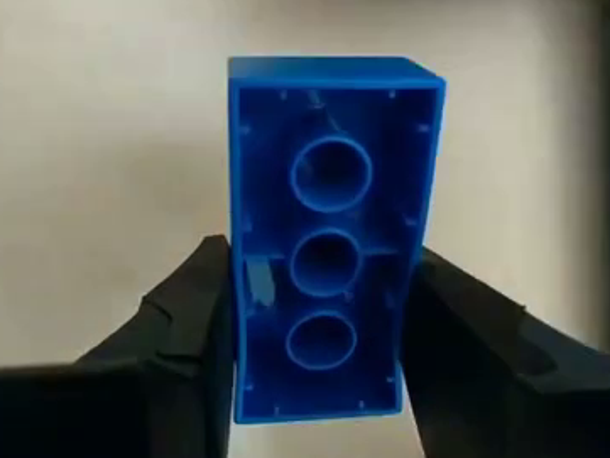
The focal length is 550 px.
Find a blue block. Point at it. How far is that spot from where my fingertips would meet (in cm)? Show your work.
Where the fingertips would meet: pixel (327, 259), depth ≈ 10.9 cm
Blue block: pixel (335, 115), depth ≈ 7.6 cm
Ahead = object depth - fingertip depth = 7.6 - 10.9 = -3.3 cm
Right of the fingertips ≈ -0.2 cm
Down from the fingertips ≈ -2.5 cm
Straight-line distance = √(ahead² + right² + down²) = √((-3.3)² + (-0.2)² + (-2.5)²) = 4.1 cm
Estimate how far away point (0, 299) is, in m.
0.17
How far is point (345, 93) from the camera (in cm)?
7.4
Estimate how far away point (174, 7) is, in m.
0.18
